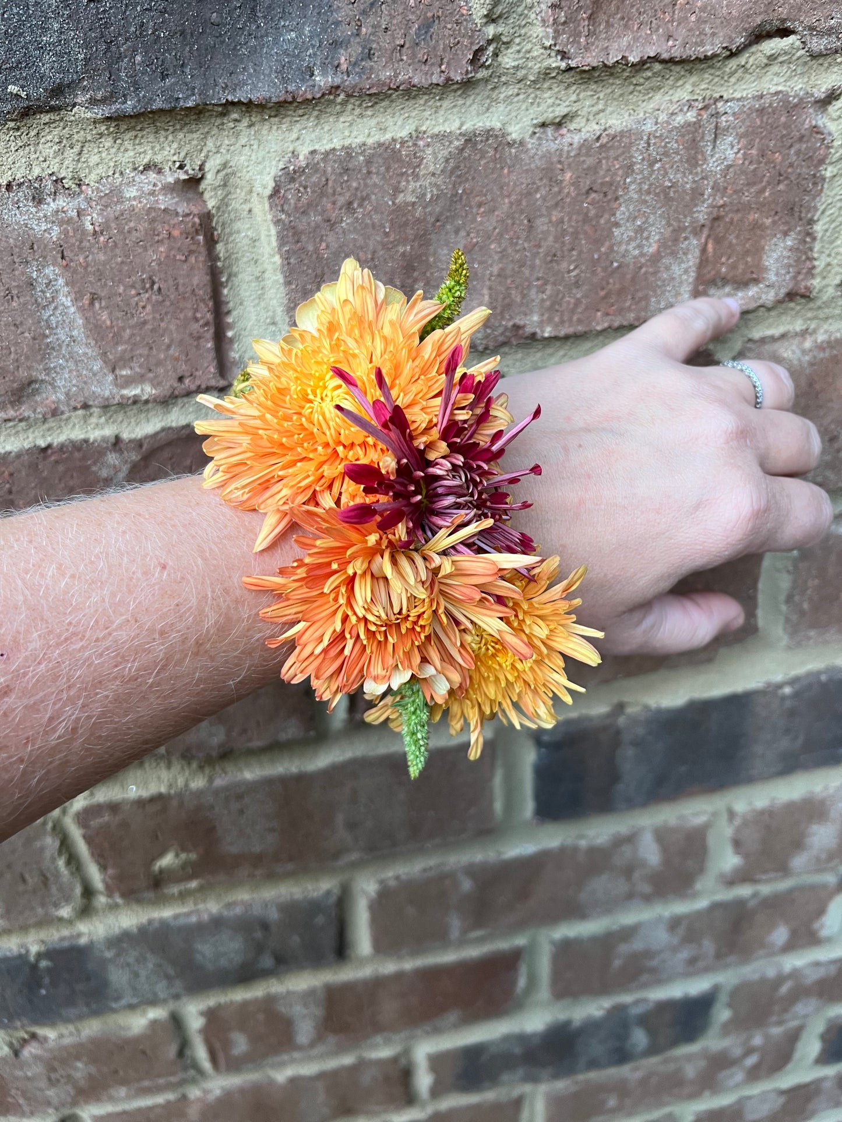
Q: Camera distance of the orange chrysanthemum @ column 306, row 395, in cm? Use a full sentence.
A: The distance between the lens and the orange chrysanthemum @ column 306, row 395 is 26.4cm.
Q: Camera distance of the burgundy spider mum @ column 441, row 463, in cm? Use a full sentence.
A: The distance between the lens and the burgundy spider mum @ column 441, row 463 is 26.0cm.
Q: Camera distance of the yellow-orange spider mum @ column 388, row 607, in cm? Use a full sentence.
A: The distance between the lens and the yellow-orange spider mum @ column 388, row 607 is 25.9cm.
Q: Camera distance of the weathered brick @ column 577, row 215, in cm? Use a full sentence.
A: The distance between the lens and the weathered brick @ column 577, row 215 is 32.9cm.
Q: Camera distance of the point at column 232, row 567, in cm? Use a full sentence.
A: The distance between the lens and the point at column 232, row 567 is 28.3cm.
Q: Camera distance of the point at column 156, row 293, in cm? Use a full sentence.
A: The distance between the lens and the point at column 156, row 293 is 31.4cm.
